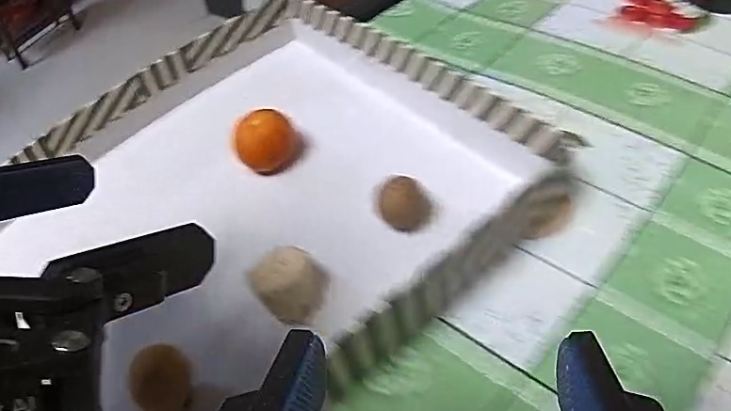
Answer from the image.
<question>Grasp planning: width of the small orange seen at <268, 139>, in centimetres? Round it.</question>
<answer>3 cm</answer>
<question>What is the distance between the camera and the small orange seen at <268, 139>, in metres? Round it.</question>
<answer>0.27 m</answer>
